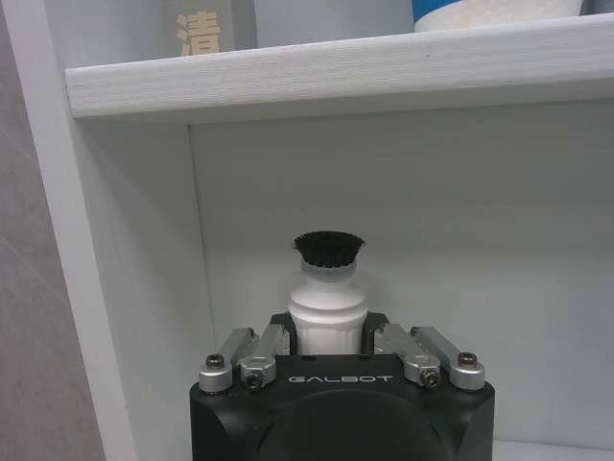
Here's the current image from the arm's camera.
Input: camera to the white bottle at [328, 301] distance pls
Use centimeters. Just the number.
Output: 18.0
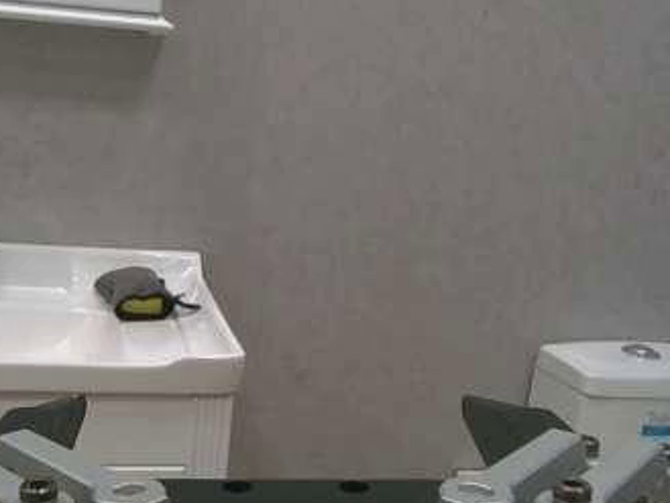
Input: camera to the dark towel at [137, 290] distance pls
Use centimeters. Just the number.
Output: 117.4
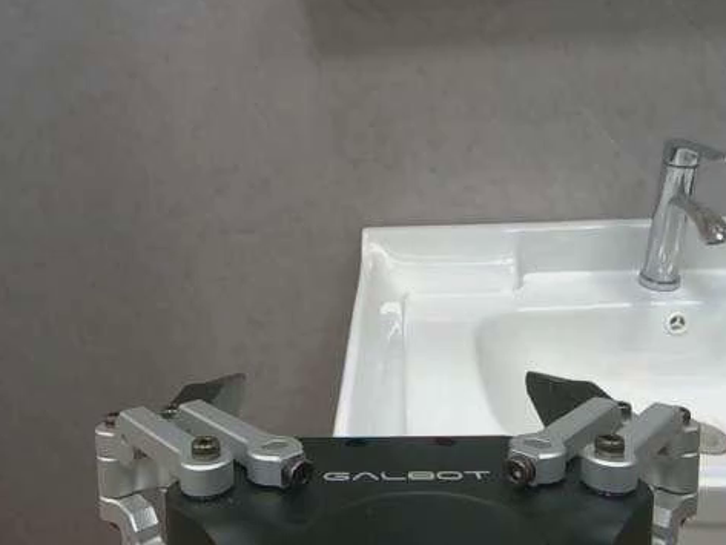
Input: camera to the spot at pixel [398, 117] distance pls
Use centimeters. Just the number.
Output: 80.1
